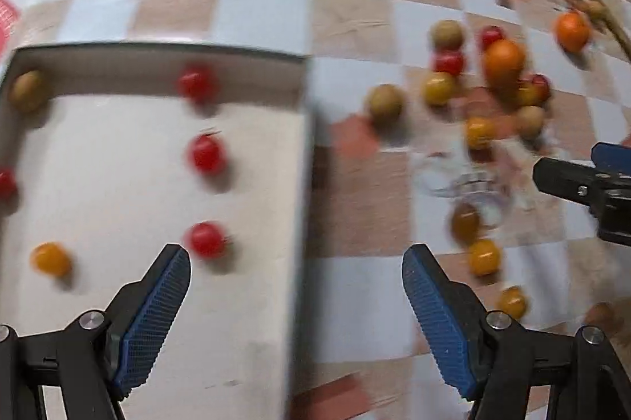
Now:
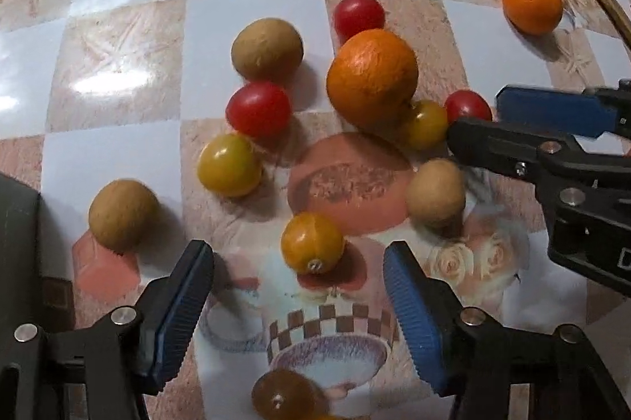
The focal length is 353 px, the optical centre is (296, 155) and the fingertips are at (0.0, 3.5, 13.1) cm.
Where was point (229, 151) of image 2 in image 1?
[443, 80]
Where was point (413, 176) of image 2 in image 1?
[518, 114]
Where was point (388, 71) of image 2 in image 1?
[518, 60]
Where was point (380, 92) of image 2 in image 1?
[514, 69]
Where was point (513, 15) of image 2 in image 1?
[562, 39]
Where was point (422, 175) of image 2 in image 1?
[524, 114]
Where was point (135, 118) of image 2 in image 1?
[373, 58]
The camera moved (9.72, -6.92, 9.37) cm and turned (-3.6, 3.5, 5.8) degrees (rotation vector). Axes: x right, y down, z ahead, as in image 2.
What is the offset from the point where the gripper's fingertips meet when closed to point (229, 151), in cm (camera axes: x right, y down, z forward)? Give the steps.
Match in image 1: (443, 80)
Lens distortion: too large to triangulate
Depth ≈ 11.5 cm
Right of the camera = (x - centre x) · depth / focal length = (229 - 296) · 11.5 / 353 = -2.2 cm
Down from the camera = (y - centre y) · depth / focal length = (151 - 155) · 11.5 / 353 = -0.1 cm
From the fingertips = (right, down, depth) - fingertips = (-2.2, -0.1, 11.5) - (0.0, 3.5, 13.1) = (-2.2, -3.6, -1.6) cm
Is that point where the fingertips would close? no
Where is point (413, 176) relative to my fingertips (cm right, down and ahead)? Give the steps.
Match in image 1: (518, 114)
Lens distortion: too large to triangulate
Depth ≈ 12.7 cm
Right of the camera ≈ 4.4 cm
Down from the camera ≈ 0.8 cm
From the fingertips = (right, down, depth) - fingertips = (4.4, 0.8, 12.7) - (0.0, 3.5, 13.1) = (4.4, -2.7, -0.4) cm
Is that point where the fingertips would close? no
